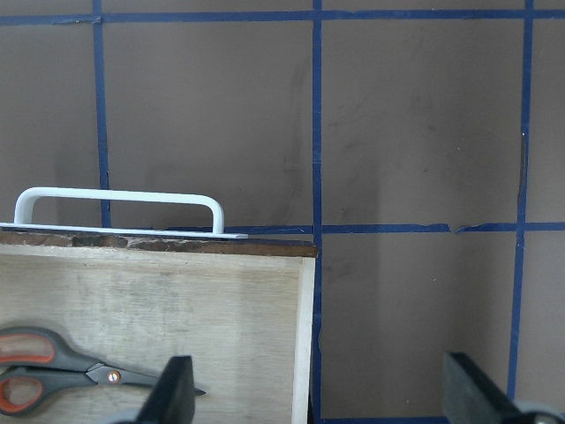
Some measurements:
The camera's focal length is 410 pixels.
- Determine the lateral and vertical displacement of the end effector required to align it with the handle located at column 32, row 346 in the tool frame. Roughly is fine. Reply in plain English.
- Move 23cm to the left and 7cm down.
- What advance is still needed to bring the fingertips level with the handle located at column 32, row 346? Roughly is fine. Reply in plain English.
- Close to 18cm.
